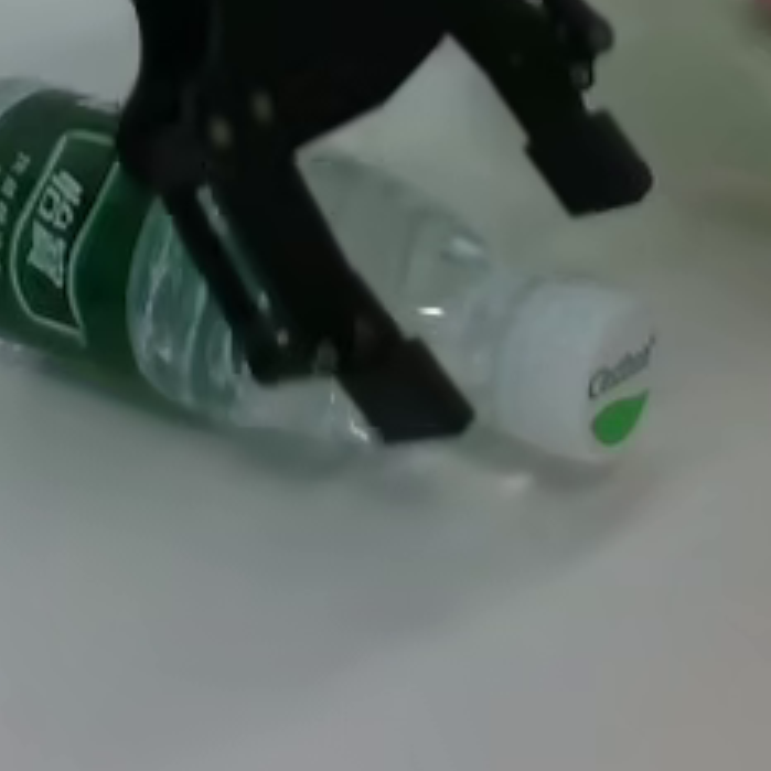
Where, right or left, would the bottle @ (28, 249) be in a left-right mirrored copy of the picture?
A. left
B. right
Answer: B
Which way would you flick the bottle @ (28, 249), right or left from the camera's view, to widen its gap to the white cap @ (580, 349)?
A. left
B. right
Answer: A
